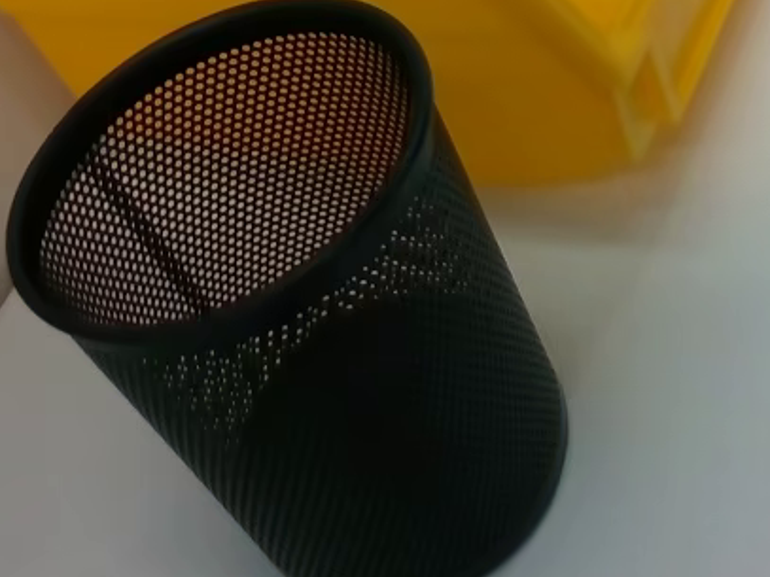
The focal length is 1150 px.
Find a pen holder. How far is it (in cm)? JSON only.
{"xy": [311, 316], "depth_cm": 18.3}
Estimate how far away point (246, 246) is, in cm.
26.4
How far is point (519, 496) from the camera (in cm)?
24.2
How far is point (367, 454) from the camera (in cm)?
21.4
